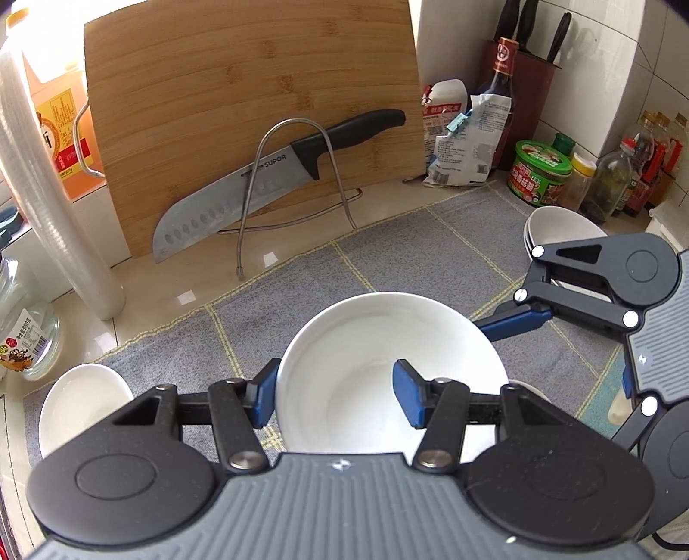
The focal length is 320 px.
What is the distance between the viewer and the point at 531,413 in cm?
7.9

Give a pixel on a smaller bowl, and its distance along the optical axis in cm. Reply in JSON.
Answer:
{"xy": [82, 400], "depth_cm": 19.6}

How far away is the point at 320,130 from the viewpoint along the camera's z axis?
0.271 m

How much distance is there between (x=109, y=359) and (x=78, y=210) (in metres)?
0.167

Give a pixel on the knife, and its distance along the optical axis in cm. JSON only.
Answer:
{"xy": [266, 186], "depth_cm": 29.6}

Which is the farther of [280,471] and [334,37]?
[334,37]

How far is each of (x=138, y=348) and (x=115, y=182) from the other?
6.24 inches

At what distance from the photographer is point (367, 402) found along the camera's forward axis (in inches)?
6.47

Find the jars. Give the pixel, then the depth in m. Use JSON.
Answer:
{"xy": [541, 172], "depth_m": 0.398}

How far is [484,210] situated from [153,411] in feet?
1.495

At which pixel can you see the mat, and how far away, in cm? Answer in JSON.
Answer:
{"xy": [430, 258], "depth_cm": 35.7}

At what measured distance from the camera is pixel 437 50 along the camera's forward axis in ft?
1.240

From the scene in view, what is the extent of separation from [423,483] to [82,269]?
328mm

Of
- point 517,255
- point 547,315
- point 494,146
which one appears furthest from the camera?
point 494,146

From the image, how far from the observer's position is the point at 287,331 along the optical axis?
0.955 feet

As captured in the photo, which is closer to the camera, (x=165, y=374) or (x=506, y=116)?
(x=165, y=374)

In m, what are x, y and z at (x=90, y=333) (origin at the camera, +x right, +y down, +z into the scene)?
(-0.278, 0.048, 0.274)

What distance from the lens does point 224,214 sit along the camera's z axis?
291mm

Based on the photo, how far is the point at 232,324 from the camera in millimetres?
288

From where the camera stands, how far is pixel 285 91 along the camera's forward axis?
10.43 inches

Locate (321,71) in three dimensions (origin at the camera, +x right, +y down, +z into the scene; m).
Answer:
(-0.019, -0.219, 0.269)

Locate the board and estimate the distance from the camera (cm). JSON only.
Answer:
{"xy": [249, 107], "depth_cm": 25.7}
